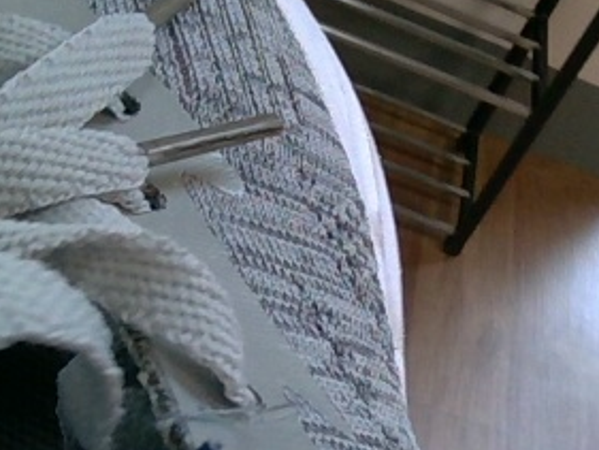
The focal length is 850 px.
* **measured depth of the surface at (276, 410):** 3.0 inches
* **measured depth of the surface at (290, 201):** 4.1 inches
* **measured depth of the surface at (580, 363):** 32.7 inches
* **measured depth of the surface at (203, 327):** 3.0 inches
